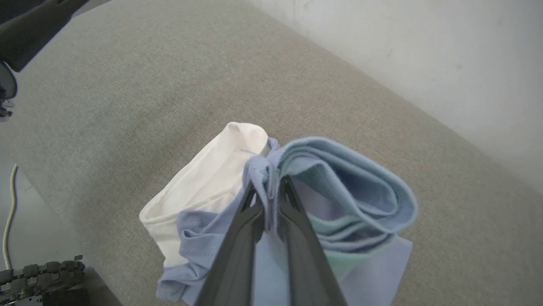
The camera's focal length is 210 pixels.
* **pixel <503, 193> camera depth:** 30.2 centimeters.
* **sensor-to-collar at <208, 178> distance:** 25.0 centimeters.
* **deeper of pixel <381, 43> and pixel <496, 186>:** Pixel <381, 43>.
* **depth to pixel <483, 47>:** 34.4 centimeters.
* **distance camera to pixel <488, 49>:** 34.0 centimeters.
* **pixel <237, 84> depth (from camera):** 32.6 centimeters.
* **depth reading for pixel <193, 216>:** 22.1 centimeters.
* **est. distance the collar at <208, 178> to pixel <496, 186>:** 42.8 centimeters.
